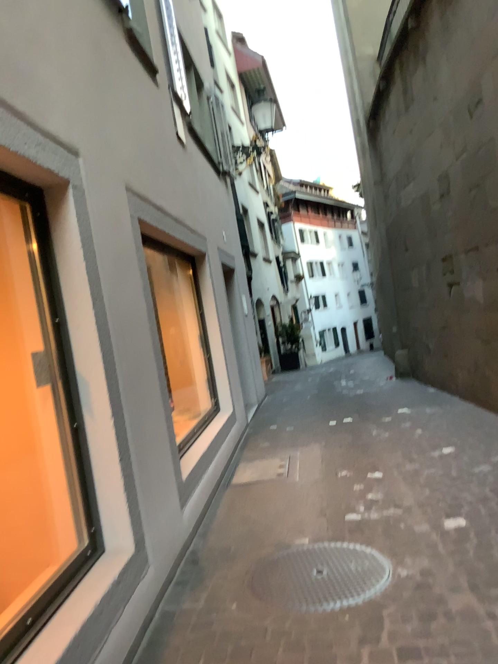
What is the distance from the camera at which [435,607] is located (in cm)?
227

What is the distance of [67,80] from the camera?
2555 millimetres

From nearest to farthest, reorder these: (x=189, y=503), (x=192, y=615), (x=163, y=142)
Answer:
(x=192, y=615)
(x=189, y=503)
(x=163, y=142)

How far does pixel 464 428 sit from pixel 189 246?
289 centimetres

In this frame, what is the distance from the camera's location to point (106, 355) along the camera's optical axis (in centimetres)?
255

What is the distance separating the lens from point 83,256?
8.27 ft

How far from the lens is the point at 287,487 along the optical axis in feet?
13.3

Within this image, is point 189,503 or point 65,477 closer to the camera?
point 65,477

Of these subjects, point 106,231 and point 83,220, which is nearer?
point 83,220

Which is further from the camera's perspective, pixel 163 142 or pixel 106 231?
pixel 163 142

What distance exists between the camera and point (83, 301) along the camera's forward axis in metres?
2.51

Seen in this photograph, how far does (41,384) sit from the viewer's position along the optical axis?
2.51 meters

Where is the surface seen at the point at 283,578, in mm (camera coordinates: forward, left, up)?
(2693, -171, -1242)

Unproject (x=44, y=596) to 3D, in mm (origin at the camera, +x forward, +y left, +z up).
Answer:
(1979, 733, -978)

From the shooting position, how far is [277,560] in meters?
2.90

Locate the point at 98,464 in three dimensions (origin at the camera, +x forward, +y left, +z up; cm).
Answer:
(252, 68, -64)

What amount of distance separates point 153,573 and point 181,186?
11.1ft

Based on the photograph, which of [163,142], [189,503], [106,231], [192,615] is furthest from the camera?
[163,142]

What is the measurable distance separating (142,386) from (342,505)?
1596mm

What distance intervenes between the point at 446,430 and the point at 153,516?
3.06m

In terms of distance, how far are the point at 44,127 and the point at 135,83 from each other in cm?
184

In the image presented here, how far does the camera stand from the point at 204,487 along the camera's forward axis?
3.98m

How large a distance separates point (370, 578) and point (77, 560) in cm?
133
